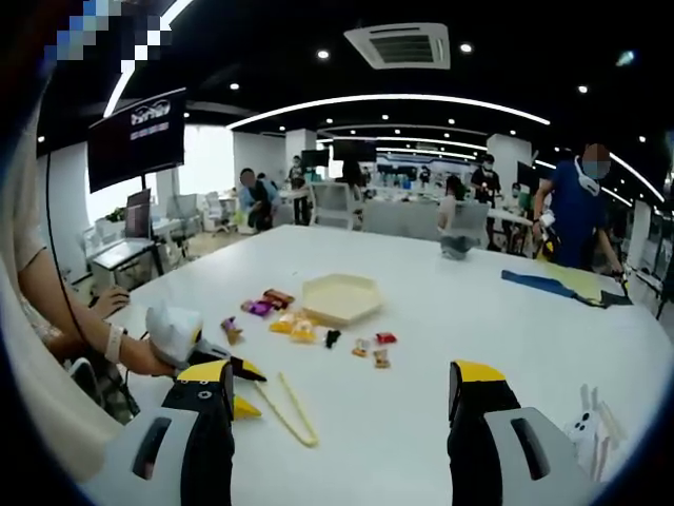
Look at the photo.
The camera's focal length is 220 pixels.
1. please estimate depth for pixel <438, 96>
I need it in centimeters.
Roughly 273.1 cm
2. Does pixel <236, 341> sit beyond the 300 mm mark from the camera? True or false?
True
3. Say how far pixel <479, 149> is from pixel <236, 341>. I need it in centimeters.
Roughly 674.9 cm
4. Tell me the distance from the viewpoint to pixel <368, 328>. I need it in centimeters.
Roughly 46.1 cm
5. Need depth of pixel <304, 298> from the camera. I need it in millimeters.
Roughly 536 mm
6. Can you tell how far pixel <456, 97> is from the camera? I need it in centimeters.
Roughly 259.2 cm
